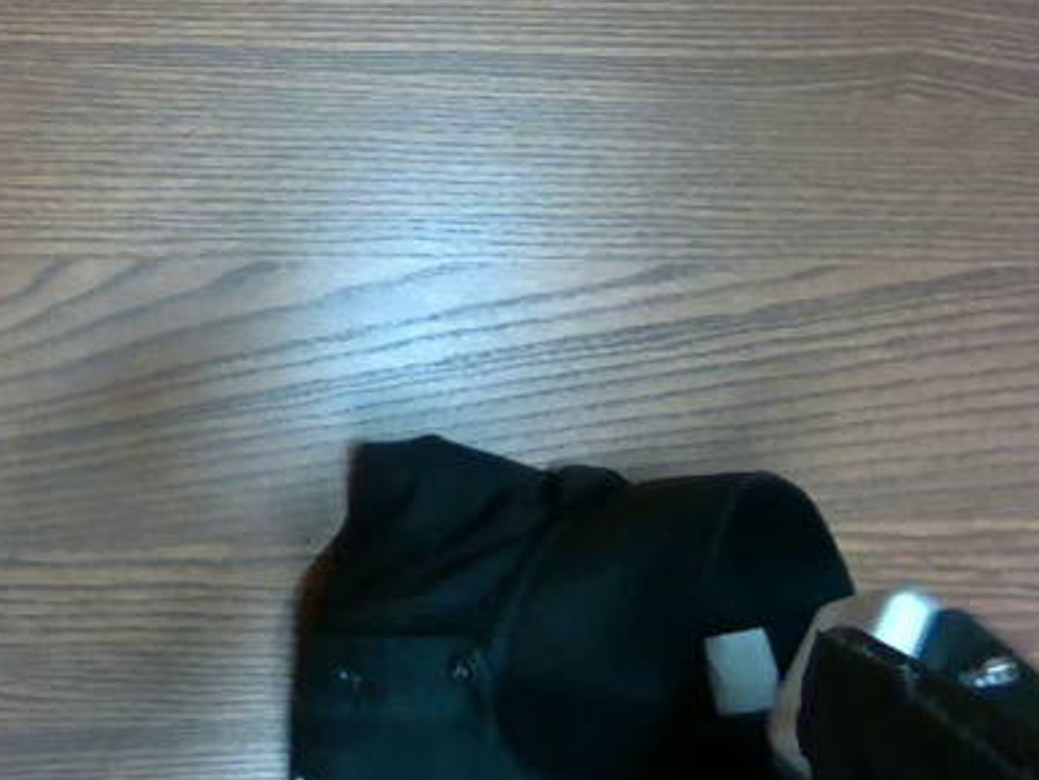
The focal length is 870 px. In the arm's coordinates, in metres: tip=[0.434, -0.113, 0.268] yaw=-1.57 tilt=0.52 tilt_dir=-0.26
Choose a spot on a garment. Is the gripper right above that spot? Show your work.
Garment: pixel (567, 647)
Where the gripper would land: (294, 462)
Gap right in the image ≈ 0.102 m
Gap up in the image ≈ -0.066 m
Image right, in the arm's axes = (cos(yaw), sin(yaw)) = (cos(-1.57), sin(-1.57)) = (0.001, -1.000)
Image up, in the arm's axes = (-sin(yaw), cos(yaw)) = (1.000, 0.001)
Move = gap right × image right + gap up × image up = 0.102 × (0.001, -1.000) + (-0.066) × (1.000, 0.001) = (-0.066, -0.102) m
New position = tip + move = (0.434, -0.113) + (-0.066, -0.102) = (0.368, -0.215) m
Length of the move = √((-0.066)² + (-0.102)²) = 0.121 m
Lined up (within 0.02 m)? 0.121 ≥ 0.02, so no
